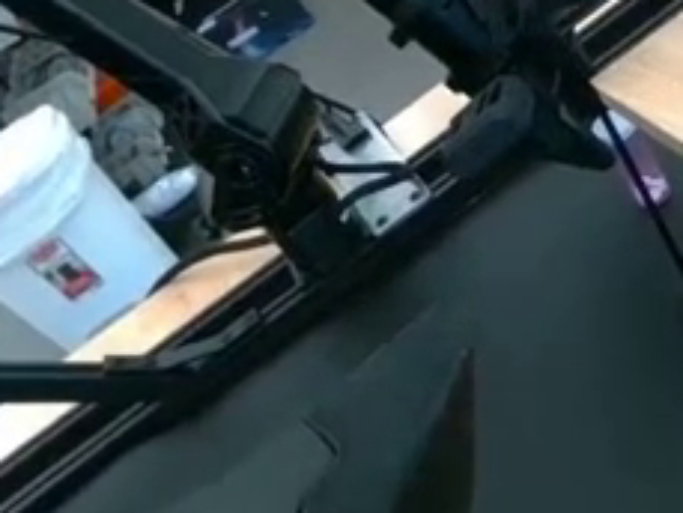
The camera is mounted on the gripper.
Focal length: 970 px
Looking at this photo, is the spot at (290, 162) farther from the camera than the spot at (70, 311)?
A) No
B) Yes
A)
Looking at this photo, is the spot at (371, 263) farther from the camera than the spot at (401, 365)?
A) No
B) Yes
B)
Looking at this photo, is the spot at (583, 257) farther from the camera than the spot at (404, 278)?
A) No
B) Yes
A)
Compute the depth of the spot at (93, 61) in camera coordinates.
A) 1.057 m
B) 0.377 m
C) 0.631 m
C)
Based on this photo, what's the distance between the spot at (290, 162) and the spot at (93, 61)?
A) 0.303 m
B) 0.138 m
C) 0.029 m
D) 0.063 m
B)
Tell me the distance between the spot at (583, 257) and the spot at (371, 263).
A) 0.094 m
B) 0.166 m
B)
